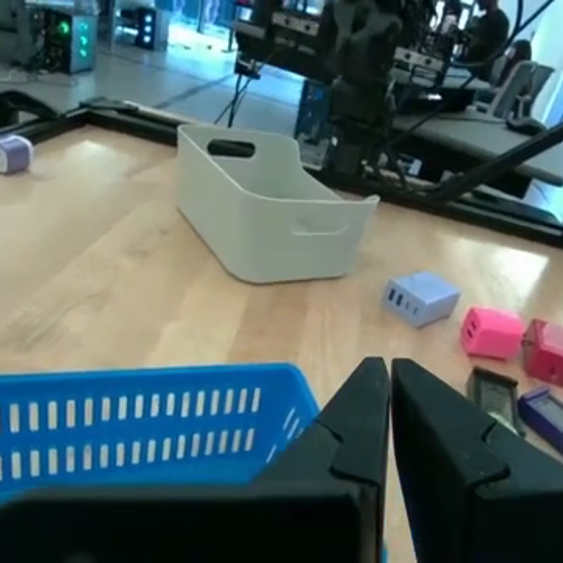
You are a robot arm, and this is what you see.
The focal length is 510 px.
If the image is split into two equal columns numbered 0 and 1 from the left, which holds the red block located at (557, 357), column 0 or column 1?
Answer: Column 1.
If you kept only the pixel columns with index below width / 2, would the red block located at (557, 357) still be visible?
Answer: No.
